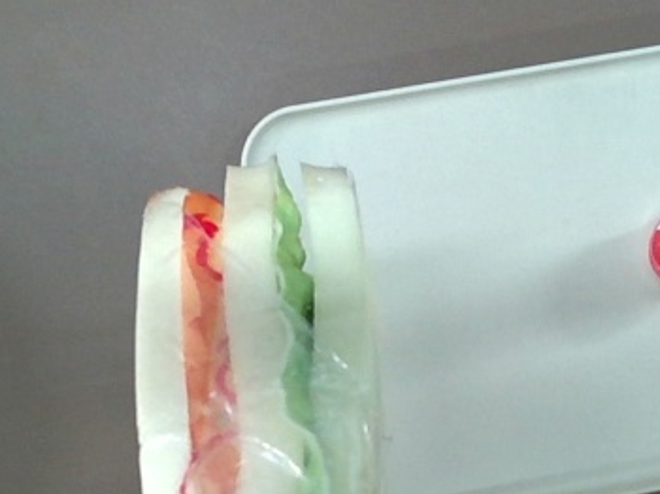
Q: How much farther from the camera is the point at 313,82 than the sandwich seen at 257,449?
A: 30.3 centimeters.
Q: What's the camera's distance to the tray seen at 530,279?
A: 43.2 centimeters.
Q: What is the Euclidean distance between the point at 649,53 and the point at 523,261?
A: 13.5 centimeters.
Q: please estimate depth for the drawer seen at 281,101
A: Can't see any drawer.
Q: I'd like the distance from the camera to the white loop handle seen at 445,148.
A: Not visible.
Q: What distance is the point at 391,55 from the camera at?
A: 42.1 centimeters.
